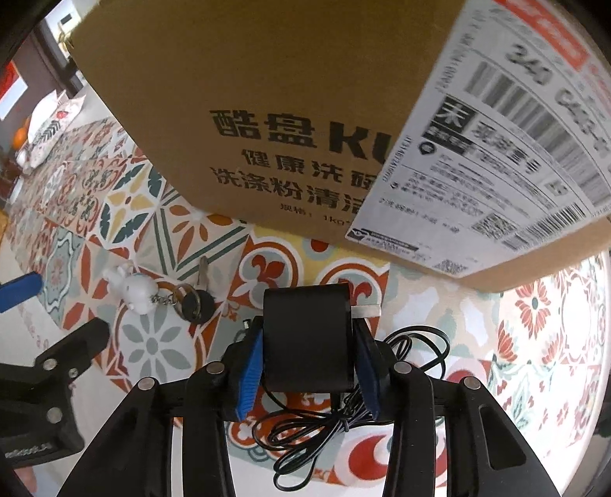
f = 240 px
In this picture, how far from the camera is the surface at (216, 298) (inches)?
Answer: I'd estimate 5.5 inches.
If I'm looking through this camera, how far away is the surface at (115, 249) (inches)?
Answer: 6.3 inches or so.
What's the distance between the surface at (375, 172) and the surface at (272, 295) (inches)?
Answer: 2.8 inches
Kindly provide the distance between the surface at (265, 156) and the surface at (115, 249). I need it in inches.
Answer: Roughly 6.7 inches.
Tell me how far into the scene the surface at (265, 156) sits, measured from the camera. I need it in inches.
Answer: It's about 3.2 inches away.
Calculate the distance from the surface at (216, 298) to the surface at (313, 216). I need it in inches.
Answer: Straight line: 3.1 inches.
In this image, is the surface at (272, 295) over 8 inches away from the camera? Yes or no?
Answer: No
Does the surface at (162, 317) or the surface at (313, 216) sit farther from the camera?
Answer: Looks like the surface at (162, 317).
